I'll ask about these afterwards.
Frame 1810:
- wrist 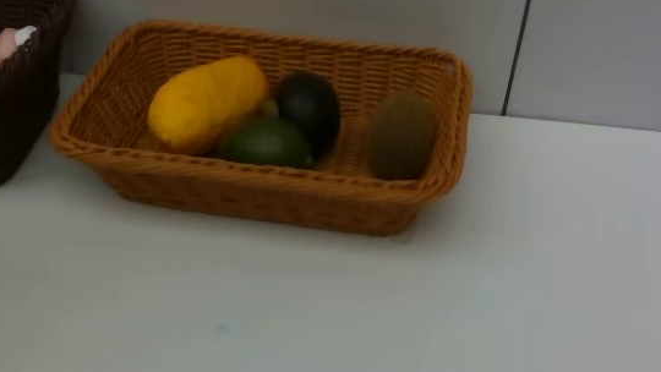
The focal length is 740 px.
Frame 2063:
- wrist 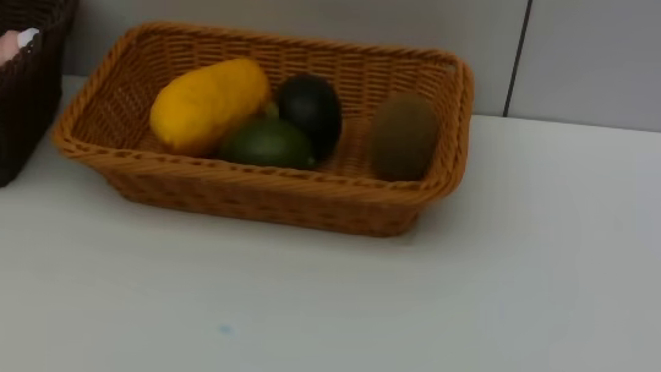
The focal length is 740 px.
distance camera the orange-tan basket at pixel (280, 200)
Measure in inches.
Around 20.8 inches

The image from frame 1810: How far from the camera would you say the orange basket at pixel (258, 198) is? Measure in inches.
Around 21.0 inches

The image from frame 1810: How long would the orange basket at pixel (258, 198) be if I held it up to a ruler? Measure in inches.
Around 11.8 inches

